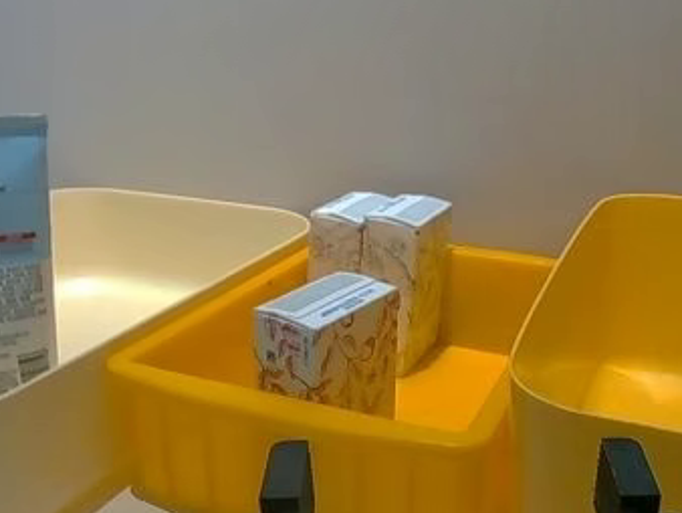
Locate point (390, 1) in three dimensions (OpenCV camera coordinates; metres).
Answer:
(0.033, -0.161, 0.513)

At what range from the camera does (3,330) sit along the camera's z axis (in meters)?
0.36

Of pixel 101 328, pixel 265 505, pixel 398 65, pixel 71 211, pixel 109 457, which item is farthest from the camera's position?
pixel 71 211

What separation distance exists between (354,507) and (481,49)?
300 millimetres

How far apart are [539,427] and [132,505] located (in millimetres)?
225

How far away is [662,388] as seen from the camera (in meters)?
0.47

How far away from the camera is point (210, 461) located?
0.35m

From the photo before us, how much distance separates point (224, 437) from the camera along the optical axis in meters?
0.34

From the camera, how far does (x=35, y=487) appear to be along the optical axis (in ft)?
1.12

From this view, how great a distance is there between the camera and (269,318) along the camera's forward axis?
0.33 meters

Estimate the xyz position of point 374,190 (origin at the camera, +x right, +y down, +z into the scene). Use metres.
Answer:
(0.024, -0.045, 0.554)

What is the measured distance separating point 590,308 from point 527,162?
0.11 meters

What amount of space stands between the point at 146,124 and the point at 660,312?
398mm

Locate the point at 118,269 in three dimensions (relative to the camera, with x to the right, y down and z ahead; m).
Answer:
(-0.178, 0.012, 0.656)

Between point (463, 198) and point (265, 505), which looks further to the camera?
point (463, 198)

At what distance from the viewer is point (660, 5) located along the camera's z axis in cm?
44.3

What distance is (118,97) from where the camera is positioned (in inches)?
24.70

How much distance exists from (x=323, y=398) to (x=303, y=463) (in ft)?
0.55

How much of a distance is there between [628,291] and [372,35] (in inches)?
9.14

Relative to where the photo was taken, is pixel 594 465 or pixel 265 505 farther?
pixel 594 465

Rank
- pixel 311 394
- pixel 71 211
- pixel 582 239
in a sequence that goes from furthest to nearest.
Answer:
pixel 71 211 → pixel 582 239 → pixel 311 394

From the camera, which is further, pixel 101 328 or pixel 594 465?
pixel 101 328

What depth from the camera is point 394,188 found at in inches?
21.53
